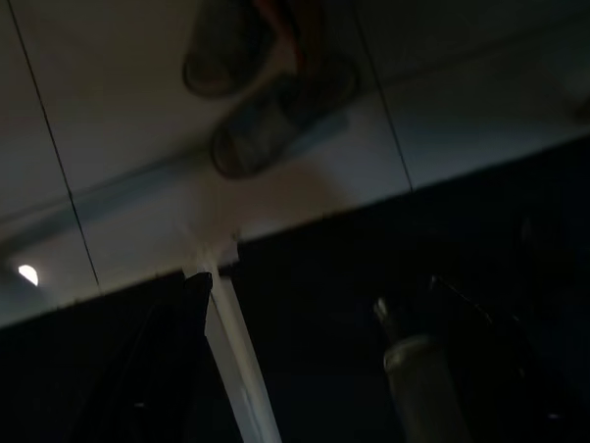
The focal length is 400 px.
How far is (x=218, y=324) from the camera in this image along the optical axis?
0.634 meters

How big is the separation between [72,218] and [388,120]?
526mm

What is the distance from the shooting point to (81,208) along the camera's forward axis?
2.109 ft

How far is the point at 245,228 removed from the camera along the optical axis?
0.627 m

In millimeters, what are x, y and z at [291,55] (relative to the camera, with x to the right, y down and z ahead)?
(-5, -251, 607)

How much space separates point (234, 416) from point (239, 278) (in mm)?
222

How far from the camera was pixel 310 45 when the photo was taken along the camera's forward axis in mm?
567

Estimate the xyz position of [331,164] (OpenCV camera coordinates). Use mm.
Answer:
(57, -88, 619)

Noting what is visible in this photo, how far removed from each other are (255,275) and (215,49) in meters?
0.343

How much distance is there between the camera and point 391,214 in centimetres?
61.5

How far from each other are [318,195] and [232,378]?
1.054 ft

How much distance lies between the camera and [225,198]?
62.8cm

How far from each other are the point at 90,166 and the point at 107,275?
0.585 ft

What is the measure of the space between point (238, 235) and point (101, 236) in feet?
0.733

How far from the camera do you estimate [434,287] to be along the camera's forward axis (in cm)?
11.0

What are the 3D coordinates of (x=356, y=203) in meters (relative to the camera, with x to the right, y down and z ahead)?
(0.094, -0.028, 0.618)

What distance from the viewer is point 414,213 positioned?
2.014ft

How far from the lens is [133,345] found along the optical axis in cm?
7.7
